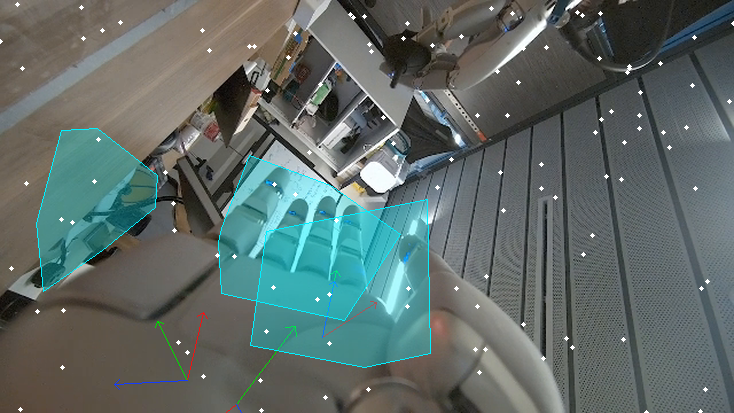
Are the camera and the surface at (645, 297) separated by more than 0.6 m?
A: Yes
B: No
A
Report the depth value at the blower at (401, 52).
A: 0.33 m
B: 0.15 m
A
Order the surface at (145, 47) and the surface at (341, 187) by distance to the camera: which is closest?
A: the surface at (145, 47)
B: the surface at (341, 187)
A
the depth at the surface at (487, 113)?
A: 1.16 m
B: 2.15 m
B
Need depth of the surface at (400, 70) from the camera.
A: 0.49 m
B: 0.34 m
B
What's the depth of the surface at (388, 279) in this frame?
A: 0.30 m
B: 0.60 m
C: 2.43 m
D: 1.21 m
C
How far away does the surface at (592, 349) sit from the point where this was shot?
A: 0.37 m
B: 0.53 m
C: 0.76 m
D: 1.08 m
D
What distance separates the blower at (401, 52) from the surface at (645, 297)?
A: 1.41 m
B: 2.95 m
A
